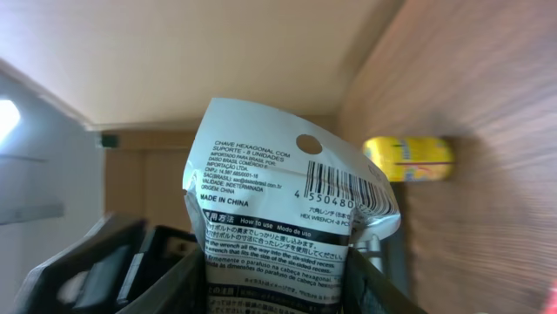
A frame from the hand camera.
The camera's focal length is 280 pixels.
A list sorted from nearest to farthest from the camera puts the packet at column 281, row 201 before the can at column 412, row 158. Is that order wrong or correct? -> correct
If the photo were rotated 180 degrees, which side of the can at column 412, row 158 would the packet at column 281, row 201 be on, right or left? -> right
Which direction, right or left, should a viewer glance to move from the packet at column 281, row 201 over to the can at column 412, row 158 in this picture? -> right
